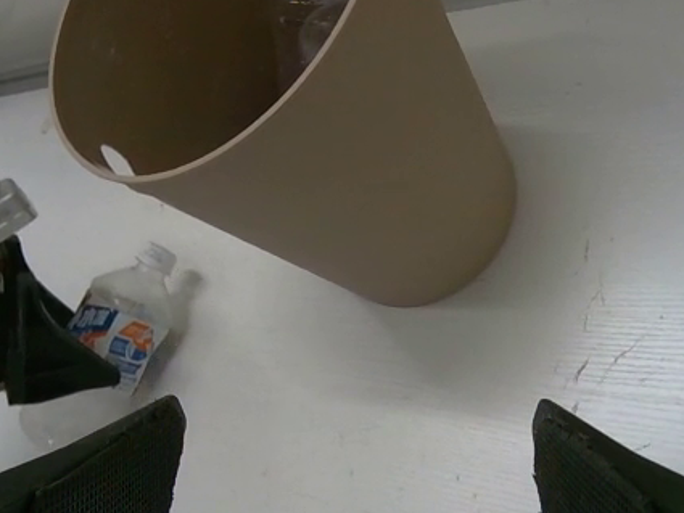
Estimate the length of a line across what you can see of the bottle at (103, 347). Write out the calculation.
Actual size ≈ 7.0 cm
Edge pixels: (69, 329), (145, 370)
Size in the image = √((145 − 69)² + (370 − 329)²) = 86 px
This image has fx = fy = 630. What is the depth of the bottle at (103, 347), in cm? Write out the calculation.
Distance from the camera = focal length × actual size ÷ size in the image = 630 × 7.0 ÷ 86 = 51.3 cm
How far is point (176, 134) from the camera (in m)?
0.377
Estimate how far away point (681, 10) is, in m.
0.433
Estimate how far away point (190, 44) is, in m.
0.376
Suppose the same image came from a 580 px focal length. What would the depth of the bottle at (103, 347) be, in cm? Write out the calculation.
Distance from the camera = focal length × actual size ÷ size in the image = 580 × 7.0 ÷ 86 = 47.2 cm
